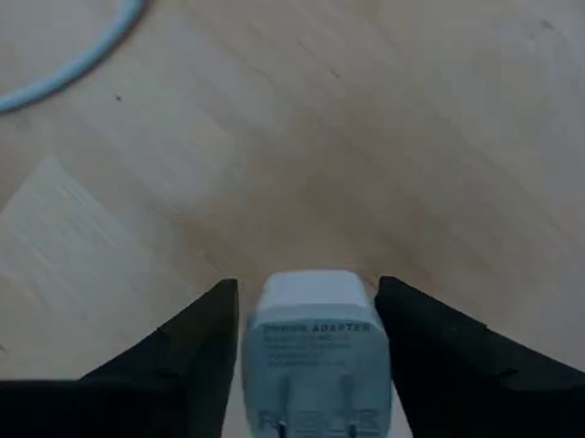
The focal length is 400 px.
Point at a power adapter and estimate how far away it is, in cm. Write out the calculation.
Position in the image: (317, 347)
Endpoints: (243, 354), (389, 354)
Apparent span = 389 - 243 = 146 px
Actual span ~ 3.0 cm
Distance from the camera = focal length * actual span / apparent span = 400 * 3.0 / 146 = 8.2 cm
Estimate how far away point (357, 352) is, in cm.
8.0
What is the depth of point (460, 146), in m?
0.11
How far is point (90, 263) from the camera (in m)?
0.13
